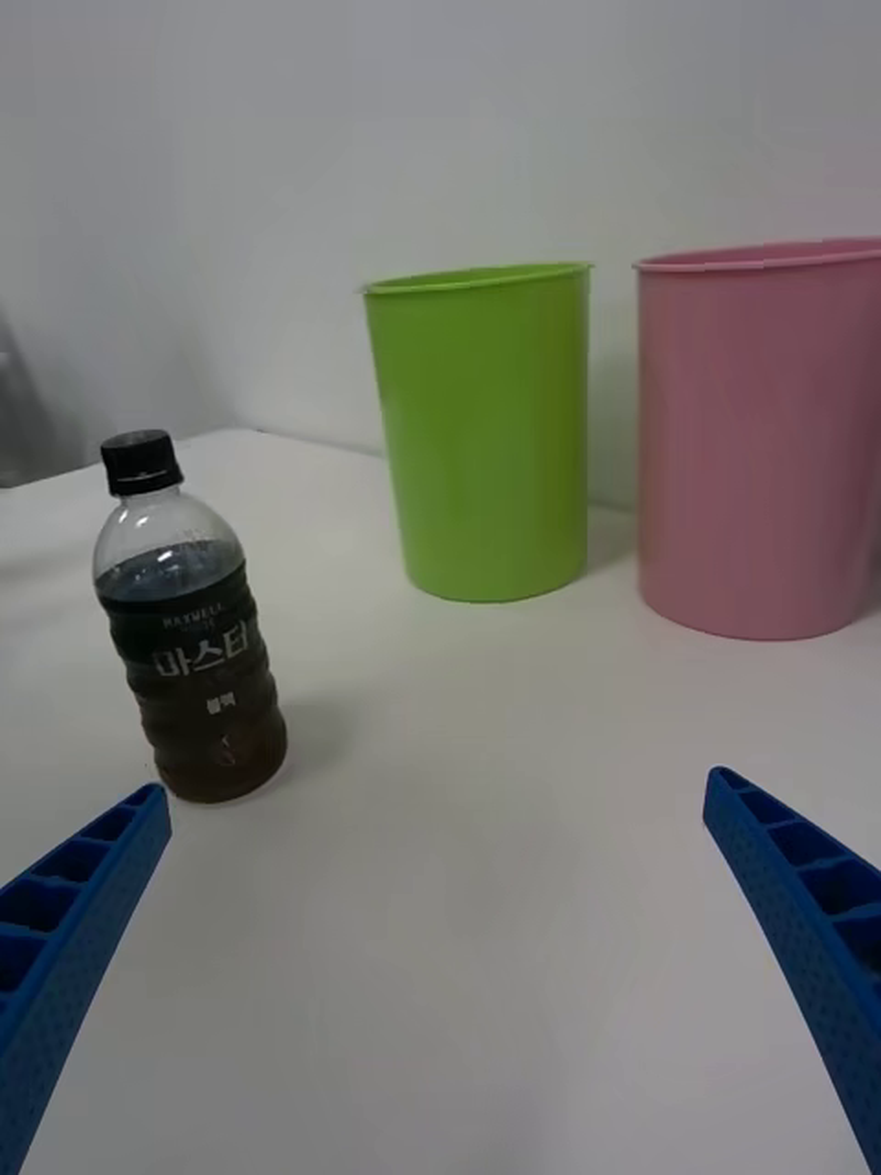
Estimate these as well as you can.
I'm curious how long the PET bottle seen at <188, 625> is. 18.6 centimetres, roughly.
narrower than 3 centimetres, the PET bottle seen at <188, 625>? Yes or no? no
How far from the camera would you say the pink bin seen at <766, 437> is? Maybe 39.2 centimetres.
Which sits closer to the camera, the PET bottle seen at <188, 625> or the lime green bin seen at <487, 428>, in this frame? Closer: the PET bottle
